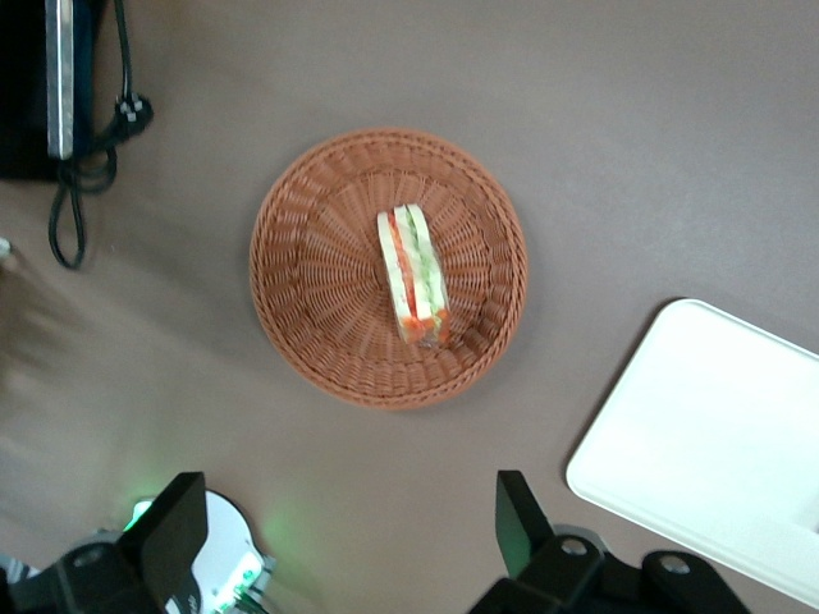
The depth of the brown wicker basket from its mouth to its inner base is 0.043 m.
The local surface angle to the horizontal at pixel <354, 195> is 1°.
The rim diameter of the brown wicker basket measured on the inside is 0.273 m.
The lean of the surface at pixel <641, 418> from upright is 89°.
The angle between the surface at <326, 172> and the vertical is 34°.
